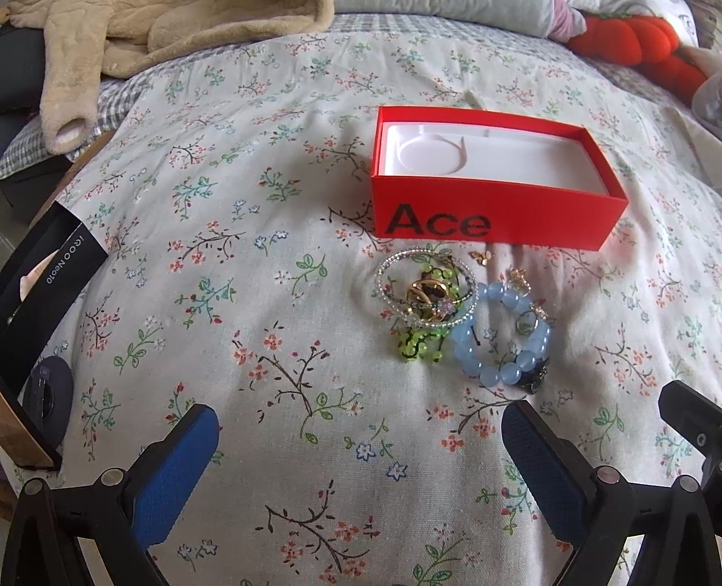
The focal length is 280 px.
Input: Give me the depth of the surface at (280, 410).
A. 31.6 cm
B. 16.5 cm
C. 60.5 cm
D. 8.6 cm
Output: B
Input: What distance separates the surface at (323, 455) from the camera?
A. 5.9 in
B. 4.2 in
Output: A
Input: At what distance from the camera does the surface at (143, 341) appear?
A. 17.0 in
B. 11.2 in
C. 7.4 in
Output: C
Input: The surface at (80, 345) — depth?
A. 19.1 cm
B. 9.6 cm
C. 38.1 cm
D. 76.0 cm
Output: A
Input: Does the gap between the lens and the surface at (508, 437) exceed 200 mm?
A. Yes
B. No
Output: B
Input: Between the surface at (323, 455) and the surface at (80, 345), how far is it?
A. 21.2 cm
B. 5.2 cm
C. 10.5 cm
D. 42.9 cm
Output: A
